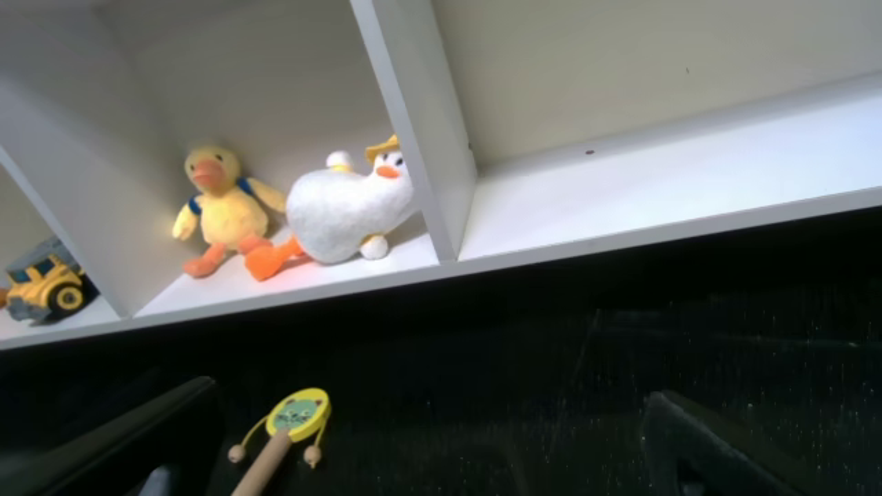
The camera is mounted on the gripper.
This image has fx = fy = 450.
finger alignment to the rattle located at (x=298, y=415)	Left: 111 mm, down: 199 mm
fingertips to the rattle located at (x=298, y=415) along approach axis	168 mm
